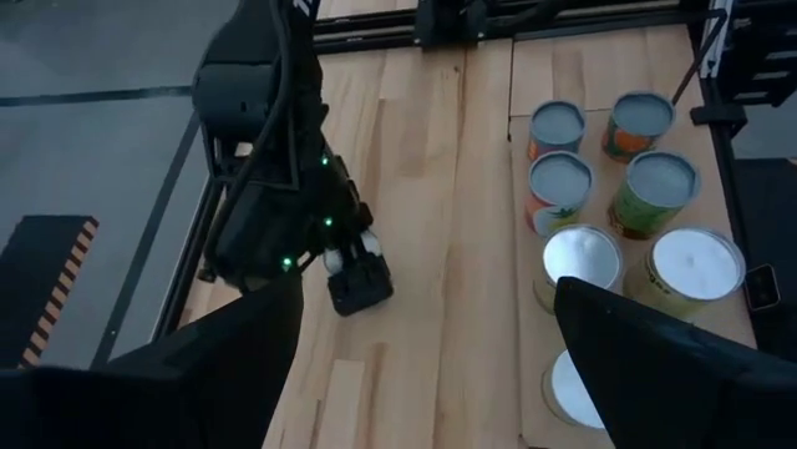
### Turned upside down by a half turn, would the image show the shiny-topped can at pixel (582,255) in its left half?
yes

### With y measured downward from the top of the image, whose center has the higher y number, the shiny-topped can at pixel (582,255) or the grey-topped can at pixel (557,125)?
the shiny-topped can

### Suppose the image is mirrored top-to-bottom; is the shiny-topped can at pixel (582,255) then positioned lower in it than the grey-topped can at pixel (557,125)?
no

